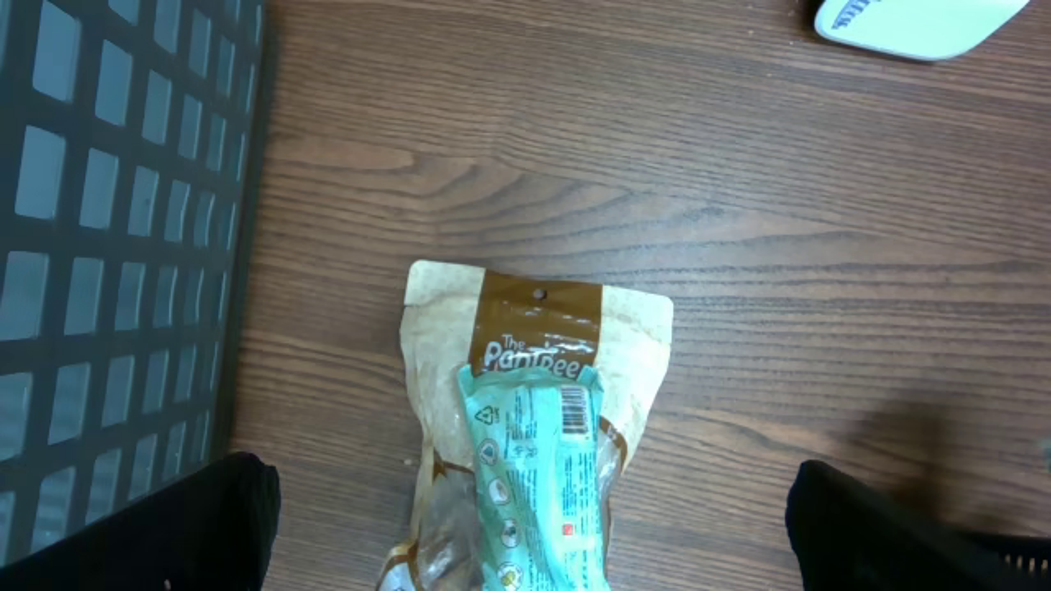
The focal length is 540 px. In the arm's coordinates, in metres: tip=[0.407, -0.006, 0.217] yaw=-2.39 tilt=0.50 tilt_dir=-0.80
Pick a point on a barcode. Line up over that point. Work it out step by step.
Barcode: pixel (575, 393)
Where the gripper would land: (527, 376)
Gap right in the picture: about 0.024 m
Gap up in the picture: about -0.009 m
Picture right, in the arm's axes = (cos(yaw), sin(yaw)) = (cos(-2.39), sin(-2.39)) = (-0.731, -0.683)
Picture up, in the arm's axes = (-sin(yaw), cos(yaw)) = (0.683, -0.731)
Move = gap right * picture right + gap up * picture up = 0.024 * (-0.731, -0.683) + (-0.009) * (0.683, -0.731) = (-0.024, -0.010) m
New position = tip + move = (0.407, -0.006) + (-0.024, -0.010) = (0.383, -0.016) m
Distance to move = sqrt((-0.024)^2 + (-0.010)^2) = 0.026 m
Lined up already (within 0.02 m)? 0.026 >= 0.02, so no
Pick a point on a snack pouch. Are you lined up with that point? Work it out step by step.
Snack pouch: pixel (513, 339)
Where the gripper would land: (527, 376)
Gap right in the picture: about -0.008 m
Gap up in the picture: about 0.019 m
Picture right, in the arm's axes = (cos(yaw), sin(yaw)) = (cos(-2.39), sin(-2.39)) = (-0.731, -0.683)
Picture up, in the arm's axes = (-sin(yaw), cos(yaw)) = (0.683, -0.731)
Move = gap right * picture right + gap up * picture up = -0.008 * (-0.731, -0.683) + 0.019 * (0.683, -0.731) = (0.019, -0.008) m
New position = tip + move = (0.407, -0.006) + (0.019, -0.008) = (0.426, -0.014) m
Distance to move = sqrt(0.019^2 + (-0.008)^2) = 0.021 m
Lined up (within 0.02 m)? 0.021 >= 0.02, so no
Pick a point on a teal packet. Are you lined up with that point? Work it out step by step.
Teal packet: pixel (531, 407)
Where the gripper would land: (527, 376)
Gap right in the picture: about 0.001 m
Gap up in the picture: about -0.015 m
Picture right, in the arm's axes = (cos(yaw), sin(yaw)) = (cos(-2.39), sin(-2.39)) = (-0.731, -0.683)
Picture up, in the arm's axes = (-sin(yaw), cos(yaw)) = (0.683, -0.731)
Move = gap right * picture right + gap up * picture up = 0.001 * (-0.731, -0.683) + (-0.015) * (0.683, -0.731) = (-0.011, 0.010) m
New position = tip + move = (0.407, -0.006) + (-0.011, 0.010) = (0.396, 0.004) m
Distance to move = sqrt((-0.011)^2 + 0.010^2) = 0.015 m
Lined up (within 0.02 m)? 0.015 < 0.02, so yes
